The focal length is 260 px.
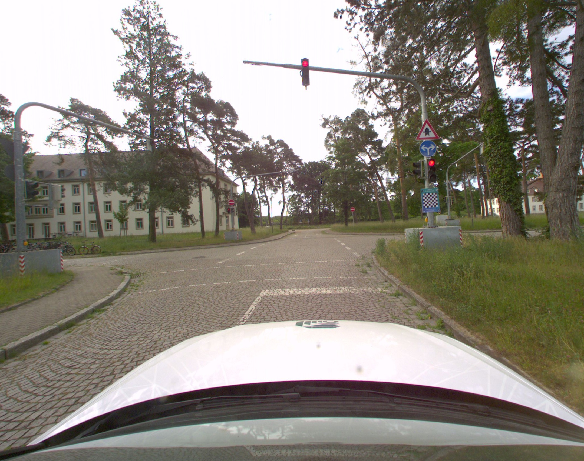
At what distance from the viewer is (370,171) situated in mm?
38500

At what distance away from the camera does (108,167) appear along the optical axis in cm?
4120

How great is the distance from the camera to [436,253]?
626cm

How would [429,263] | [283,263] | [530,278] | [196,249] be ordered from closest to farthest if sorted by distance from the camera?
[530,278] → [429,263] → [283,263] → [196,249]

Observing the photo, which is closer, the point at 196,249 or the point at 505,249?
the point at 505,249

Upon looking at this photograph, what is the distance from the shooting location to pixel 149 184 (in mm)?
23609

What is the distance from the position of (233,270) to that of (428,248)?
6401 millimetres

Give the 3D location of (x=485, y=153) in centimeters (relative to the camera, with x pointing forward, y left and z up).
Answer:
(943, -750, 295)

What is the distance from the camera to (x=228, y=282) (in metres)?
7.60

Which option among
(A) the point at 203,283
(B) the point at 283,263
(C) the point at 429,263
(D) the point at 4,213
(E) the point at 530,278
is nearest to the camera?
(E) the point at 530,278

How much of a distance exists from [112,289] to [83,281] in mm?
2306

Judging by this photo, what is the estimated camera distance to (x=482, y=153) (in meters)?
9.48

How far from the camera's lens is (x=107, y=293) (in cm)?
742

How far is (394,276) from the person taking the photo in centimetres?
643

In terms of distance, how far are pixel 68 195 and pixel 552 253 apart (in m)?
68.0

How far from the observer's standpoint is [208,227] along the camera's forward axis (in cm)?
5112

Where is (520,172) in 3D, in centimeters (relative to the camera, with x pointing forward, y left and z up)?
(874, -827, 206)

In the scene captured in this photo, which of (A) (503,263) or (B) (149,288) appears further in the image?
(B) (149,288)

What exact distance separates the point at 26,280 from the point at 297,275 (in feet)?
24.8

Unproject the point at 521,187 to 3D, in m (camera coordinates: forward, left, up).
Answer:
(8.95, -8.53, 1.55)

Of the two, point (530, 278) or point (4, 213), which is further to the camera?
point (4, 213)

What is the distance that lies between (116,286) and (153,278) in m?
1.69

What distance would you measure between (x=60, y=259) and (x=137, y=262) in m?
4.44
